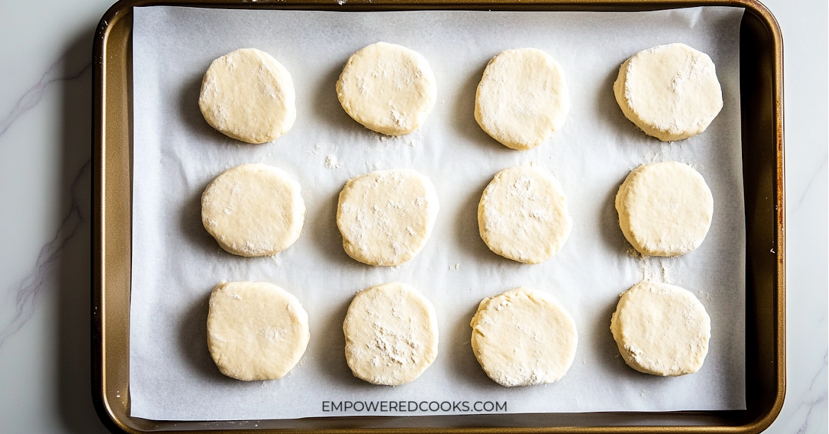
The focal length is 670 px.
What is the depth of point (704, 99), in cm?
42.6
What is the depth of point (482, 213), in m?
0.423
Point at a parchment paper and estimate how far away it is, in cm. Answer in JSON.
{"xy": [452, 239], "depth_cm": 43.3}
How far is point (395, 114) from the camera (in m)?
0.424
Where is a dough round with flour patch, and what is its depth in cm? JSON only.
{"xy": [523, 338], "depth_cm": 42.1}
